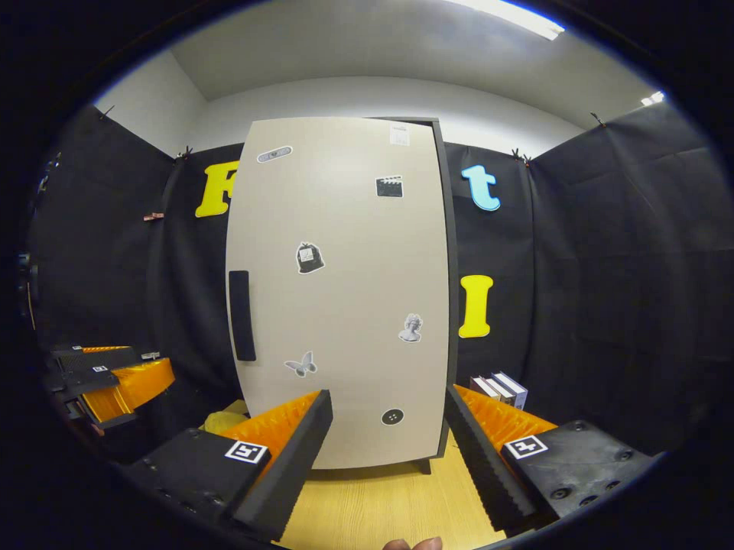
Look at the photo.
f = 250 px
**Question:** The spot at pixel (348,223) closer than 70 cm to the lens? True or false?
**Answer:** True.

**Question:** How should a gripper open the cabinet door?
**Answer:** Grip the dark handle and pull gently.

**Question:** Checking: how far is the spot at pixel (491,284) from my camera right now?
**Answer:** Approximately 91.7 cm.

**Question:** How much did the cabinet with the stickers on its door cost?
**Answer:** The photo doesn't show the cabinet's price, so I can't tell.

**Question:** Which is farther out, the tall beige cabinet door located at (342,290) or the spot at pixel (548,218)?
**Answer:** The spot at pixel (548,218).

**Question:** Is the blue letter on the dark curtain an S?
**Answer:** No, it's a t.

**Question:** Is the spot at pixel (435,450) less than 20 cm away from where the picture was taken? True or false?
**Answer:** False.

